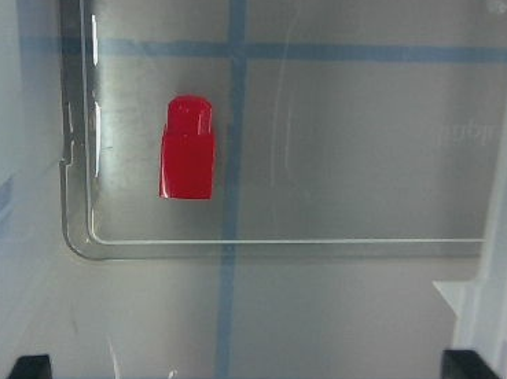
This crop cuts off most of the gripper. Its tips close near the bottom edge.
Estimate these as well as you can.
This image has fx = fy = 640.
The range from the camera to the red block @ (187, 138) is 36 cm.
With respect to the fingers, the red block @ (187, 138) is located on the left.
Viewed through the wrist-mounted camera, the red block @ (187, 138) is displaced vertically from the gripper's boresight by 3 cm up.
